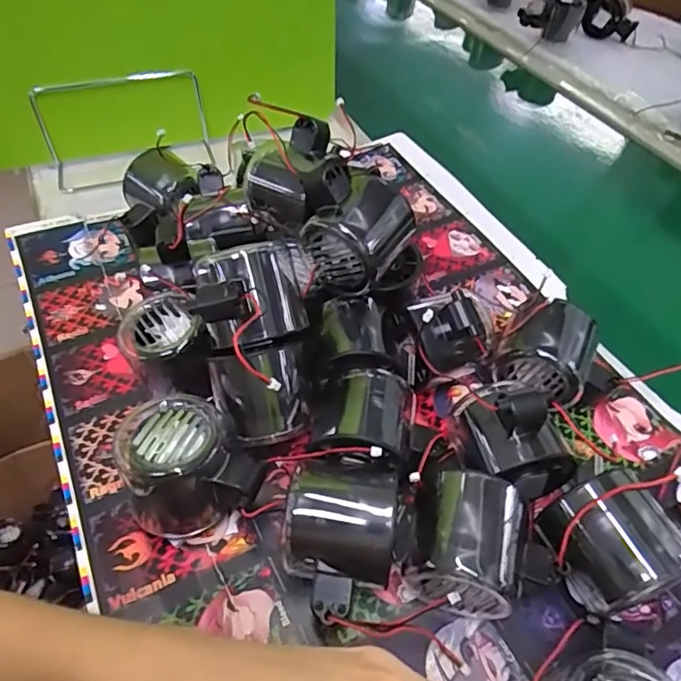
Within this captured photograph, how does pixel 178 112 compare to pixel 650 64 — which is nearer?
pixel 178 112

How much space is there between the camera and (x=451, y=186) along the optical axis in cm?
50.7

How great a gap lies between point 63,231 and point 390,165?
308mm

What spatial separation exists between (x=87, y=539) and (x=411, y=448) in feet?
0.608

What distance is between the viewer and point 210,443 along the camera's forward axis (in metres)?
0.274

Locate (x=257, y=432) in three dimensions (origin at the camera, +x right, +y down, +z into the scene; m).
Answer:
(-0.048, 0.053, 0.308)

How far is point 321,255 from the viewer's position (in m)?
0.329

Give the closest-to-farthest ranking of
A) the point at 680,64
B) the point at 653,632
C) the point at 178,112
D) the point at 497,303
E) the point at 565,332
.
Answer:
the point at 653,632, the point at 565,332, the point at 497,303, the point at 178,112, the point at 680,64

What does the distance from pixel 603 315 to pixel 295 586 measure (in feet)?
2.751

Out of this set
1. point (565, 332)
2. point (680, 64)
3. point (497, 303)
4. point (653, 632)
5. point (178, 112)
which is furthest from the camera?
point (680, 64)

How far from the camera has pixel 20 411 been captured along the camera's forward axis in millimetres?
709

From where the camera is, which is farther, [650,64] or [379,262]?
[650,64]

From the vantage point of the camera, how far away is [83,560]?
286 millimetres

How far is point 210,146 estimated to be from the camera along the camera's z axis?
558 millimetres

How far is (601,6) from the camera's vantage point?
77.4 cm

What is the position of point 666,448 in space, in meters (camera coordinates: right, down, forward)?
(0.209, 0.069, 0.345)

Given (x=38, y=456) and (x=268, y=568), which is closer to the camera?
(x=268, y=568)

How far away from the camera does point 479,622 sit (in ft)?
0.902

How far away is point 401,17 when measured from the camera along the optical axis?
3.465 ft

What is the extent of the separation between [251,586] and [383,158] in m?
0.413

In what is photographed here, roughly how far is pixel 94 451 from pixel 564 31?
80.7cm

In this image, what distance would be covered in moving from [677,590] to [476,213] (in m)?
0.321

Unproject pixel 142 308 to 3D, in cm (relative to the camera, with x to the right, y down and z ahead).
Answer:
(-12.3, -2.0, 33.5)
